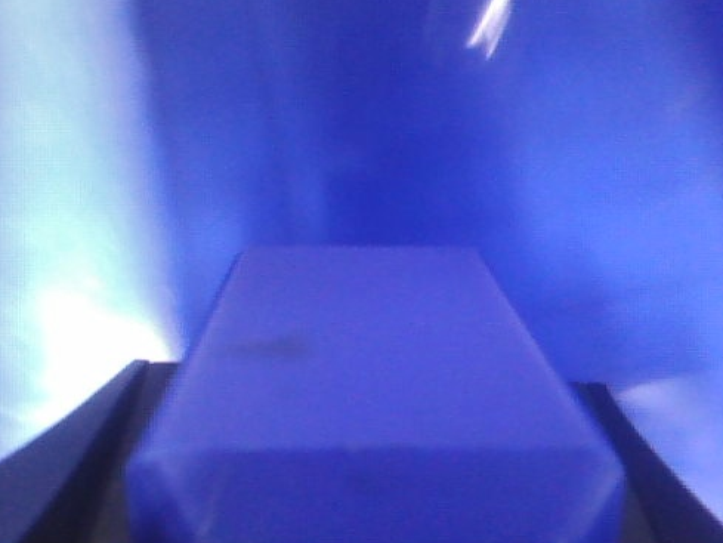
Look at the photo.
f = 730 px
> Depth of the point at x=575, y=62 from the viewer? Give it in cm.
26.1
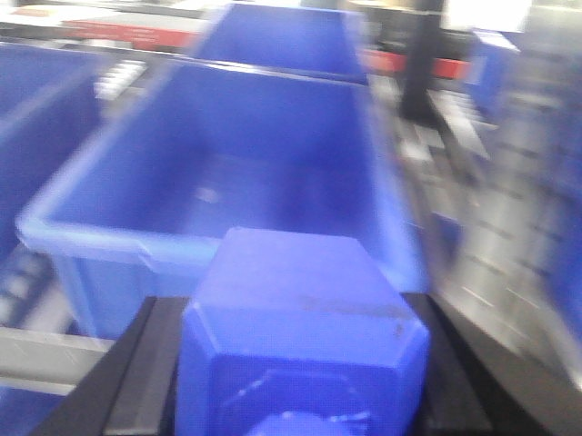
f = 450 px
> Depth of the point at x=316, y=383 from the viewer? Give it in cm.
6.8
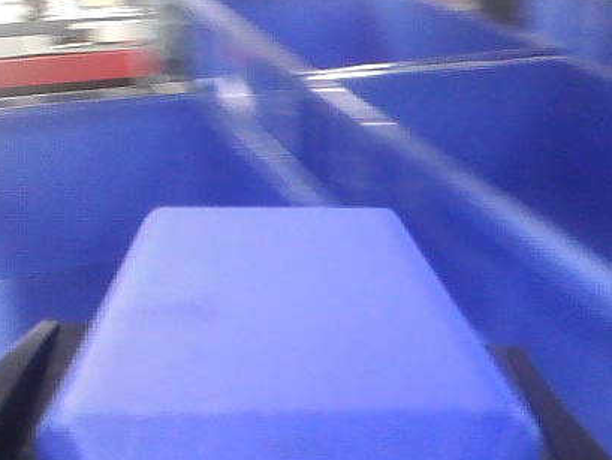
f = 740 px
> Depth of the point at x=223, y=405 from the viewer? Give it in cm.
7.2
